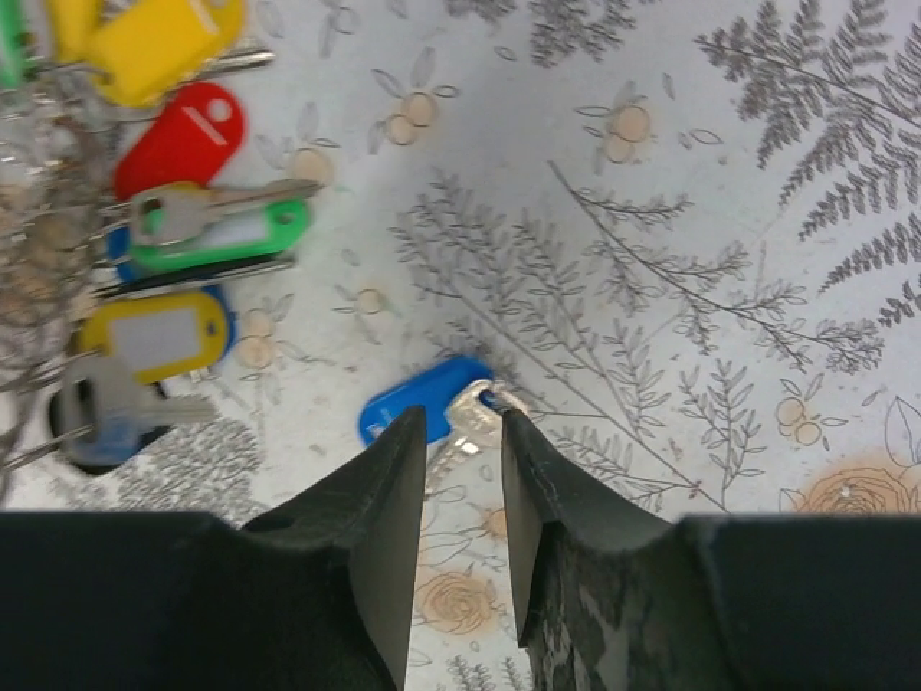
1. Looking at this photo, which side of the silver key at (190, 209) holds the blue tag at (436, 387), right or left?
Right.
2. After mirroring the image horizontally, which of the two has the larger x coordinate, the blue tag at (436, 387) or the yellow tag at (167, 337)?
The yellow tag.
3. Suppose the right side of the image were blacked out. Would the silver key at (190, 209) be hidden?
No.
4. If the yellow tag at (167, 337) were pushed to the left in the image, would it end up nearer the photo's centre?
No.
